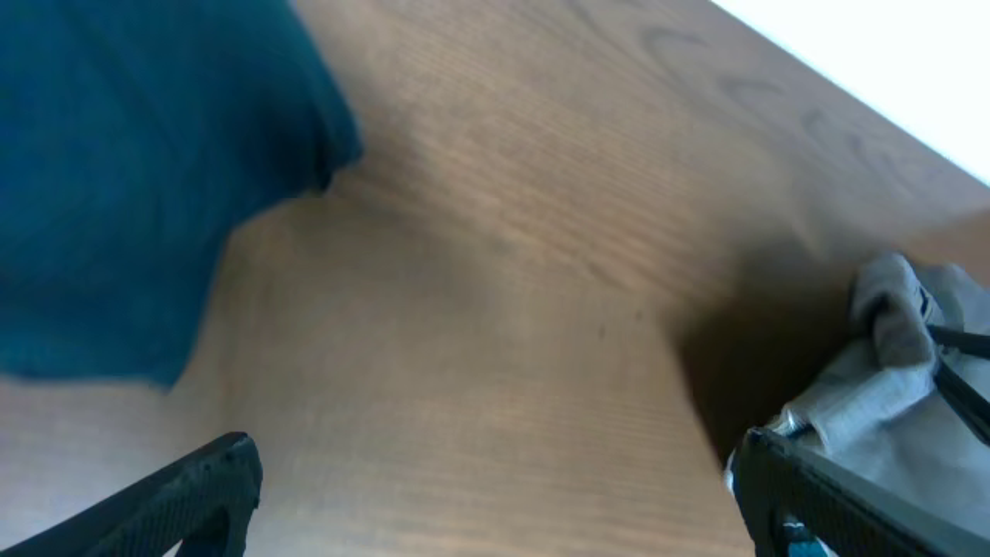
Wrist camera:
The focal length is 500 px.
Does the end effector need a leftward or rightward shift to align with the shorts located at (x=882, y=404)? right
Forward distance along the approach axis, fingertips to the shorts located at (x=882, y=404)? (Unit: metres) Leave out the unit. 0.172
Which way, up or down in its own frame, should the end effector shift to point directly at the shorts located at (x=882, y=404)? down
